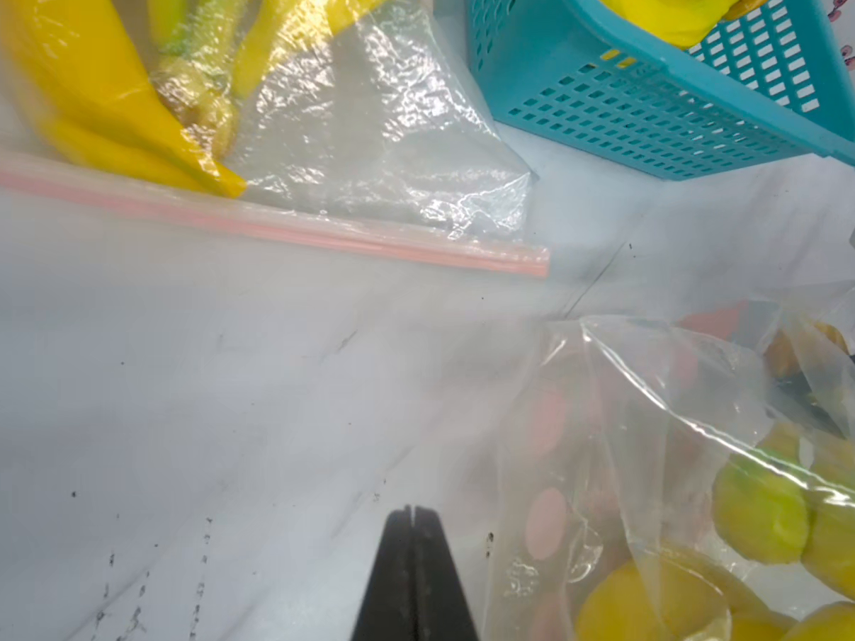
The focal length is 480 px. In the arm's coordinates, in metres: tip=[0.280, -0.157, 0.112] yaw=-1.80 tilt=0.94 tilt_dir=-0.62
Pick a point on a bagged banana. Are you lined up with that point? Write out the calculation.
Bagged banana: pixel (224, 49)
Where the gripper would land, going straight down: (288, 508)
Error right in the image ≈ -0.049 m
Error up in the image ≈ 0.139 m
Image right, in the arm's axes = (cos(yaw), sin(yaw)) = (cos(-1.80), sin(-1.80)) = (-0.227, -0.974)
Image up, in the arm's axes = (-sin(yaw), cos(yaw)) = (0.974, -0.227)
Move = error right * image right + error up * image up = -0.049 * (-0.227, -0.974) + 0.139 * (0.974, -0.227) = (0.147, 0.016) m
Goal = tip + move = (0.280, -0.157) + (0.147, 0.016) = (0.427, -0.141) m
Distance to move = sqrt(0.147^2 + 0.016^2) = 0.148 m
Lined up (within 0.02 m)? 0.148 >= 0.02, so no
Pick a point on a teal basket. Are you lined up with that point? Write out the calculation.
Teal basket: pixel (748, 99)
Where the gripper would land, going straight down: (288, 508)
Error right in the image ≈ 0.178 m
Error up in the image ≈ 0.168 m
Image right, in the arm's axes = (cos(yaw), sin(yaw)) = (cos(-1.80), sin(-1.80)) = (-0.227, -0.974)
Image up, in the arm's axes = (-sin(yaw), cos(yaw)) = (0.974, -0.227)
Move = error right * image right + error up * image up = 0.178 * (-0.227, -0.974) + 0.168 * (0.974, -0.227) = (0.123, -0.212) m
Goal = tip + move = (0.280, -0.157) + (0.123, -0.212) = (0.403, -0.369) m
Distance to move = sqrt(0.123^2 + (-0.212)^2) = 0.245 m
Lined up (within 0.02 m)? 0.245 >= 0.02, so no
